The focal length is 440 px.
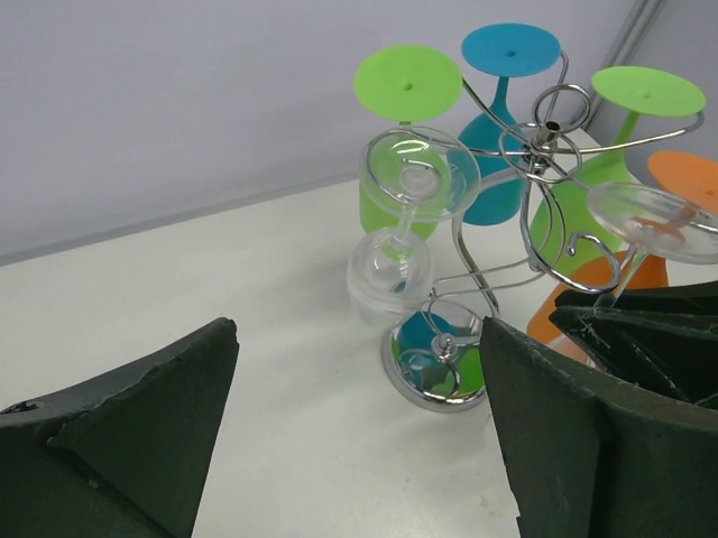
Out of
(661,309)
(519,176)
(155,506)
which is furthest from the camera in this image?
(519,176)

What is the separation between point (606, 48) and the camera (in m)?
0.78

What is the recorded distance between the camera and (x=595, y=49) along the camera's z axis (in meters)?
0.77

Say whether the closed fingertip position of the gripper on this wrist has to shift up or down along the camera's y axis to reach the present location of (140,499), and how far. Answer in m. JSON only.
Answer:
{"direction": "down", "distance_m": 0.026}

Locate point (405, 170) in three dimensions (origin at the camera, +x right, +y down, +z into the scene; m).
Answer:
(0.027, -0.060, 0.256)

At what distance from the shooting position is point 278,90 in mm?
592

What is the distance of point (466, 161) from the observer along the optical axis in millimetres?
263

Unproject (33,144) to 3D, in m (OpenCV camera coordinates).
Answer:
(-0.387, -0.154, 0.516)

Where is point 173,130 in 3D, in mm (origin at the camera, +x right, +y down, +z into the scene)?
(-245, -188, 574)

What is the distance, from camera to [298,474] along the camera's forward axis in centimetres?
46.2

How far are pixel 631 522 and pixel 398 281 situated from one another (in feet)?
0.85

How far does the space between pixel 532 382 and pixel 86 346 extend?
0.57 m

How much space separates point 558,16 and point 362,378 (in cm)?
63.5

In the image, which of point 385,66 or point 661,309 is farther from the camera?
point 385,66

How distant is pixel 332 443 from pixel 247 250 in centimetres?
29.6

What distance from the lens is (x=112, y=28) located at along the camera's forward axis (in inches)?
18.11

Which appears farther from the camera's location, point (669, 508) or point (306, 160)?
point (306, 160)

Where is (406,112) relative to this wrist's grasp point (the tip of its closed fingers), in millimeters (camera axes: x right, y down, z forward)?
(32, -127, 147)

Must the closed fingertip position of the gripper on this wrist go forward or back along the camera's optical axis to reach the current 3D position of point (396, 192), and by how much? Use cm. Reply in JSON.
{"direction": "forward", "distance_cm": 9.9}

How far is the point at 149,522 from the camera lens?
0.09 metres

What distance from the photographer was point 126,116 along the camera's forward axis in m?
0.54

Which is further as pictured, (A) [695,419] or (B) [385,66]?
(B) [385,66]

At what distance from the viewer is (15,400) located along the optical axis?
487 millimetres

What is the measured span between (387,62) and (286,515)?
42.5 cm

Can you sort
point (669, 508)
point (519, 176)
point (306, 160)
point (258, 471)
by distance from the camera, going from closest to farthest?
point (669, 508)
point (519, 176)
point (258, 471)
point (306, 160)

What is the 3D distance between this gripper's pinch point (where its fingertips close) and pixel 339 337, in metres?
0.42

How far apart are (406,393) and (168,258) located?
375 millimetres
